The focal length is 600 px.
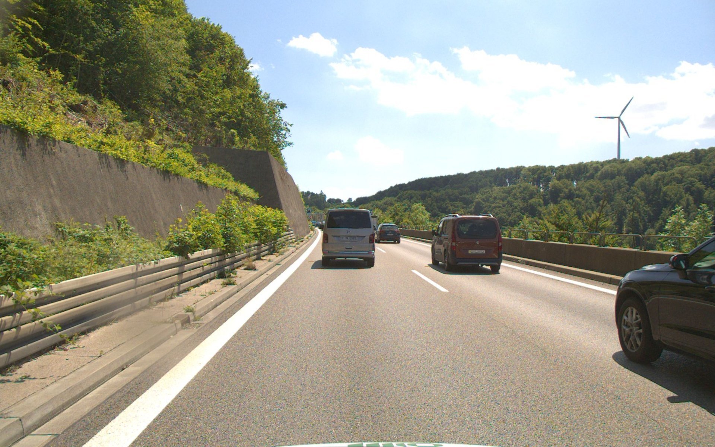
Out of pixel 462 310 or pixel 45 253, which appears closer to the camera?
pixel 45 253

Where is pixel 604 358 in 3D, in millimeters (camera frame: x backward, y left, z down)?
(-7006, -2814, 1539)

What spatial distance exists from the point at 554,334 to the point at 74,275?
264 inches

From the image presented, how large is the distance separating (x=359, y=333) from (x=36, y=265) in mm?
4408

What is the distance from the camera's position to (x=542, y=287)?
14.8 m

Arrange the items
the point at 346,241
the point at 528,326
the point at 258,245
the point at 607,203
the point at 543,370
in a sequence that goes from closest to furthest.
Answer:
1. the point at 543,370
2. the point at 528,326
3. the point at 346,241
4. the point at 258,245
5. the point at 607,203

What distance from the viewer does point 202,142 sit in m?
44.1

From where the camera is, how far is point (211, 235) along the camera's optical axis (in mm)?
13914

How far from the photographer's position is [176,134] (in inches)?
1665

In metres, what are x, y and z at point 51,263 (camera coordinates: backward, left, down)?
(-8.35, 4.34, 0.57)

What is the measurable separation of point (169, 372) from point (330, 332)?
9.29ft

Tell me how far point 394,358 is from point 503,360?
1.23 m

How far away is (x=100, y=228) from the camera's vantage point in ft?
36.4

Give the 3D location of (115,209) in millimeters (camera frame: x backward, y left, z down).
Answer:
(-13171, 5437, -219)

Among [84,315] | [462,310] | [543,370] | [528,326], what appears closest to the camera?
[543,370]

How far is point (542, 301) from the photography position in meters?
12.3

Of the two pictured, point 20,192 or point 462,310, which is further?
point 462,310

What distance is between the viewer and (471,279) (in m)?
17.0

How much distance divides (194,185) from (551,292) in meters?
13.4

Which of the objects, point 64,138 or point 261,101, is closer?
point 64,138

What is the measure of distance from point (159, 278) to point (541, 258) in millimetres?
17256

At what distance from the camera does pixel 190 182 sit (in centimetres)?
2113

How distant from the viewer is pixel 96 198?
12.3 m
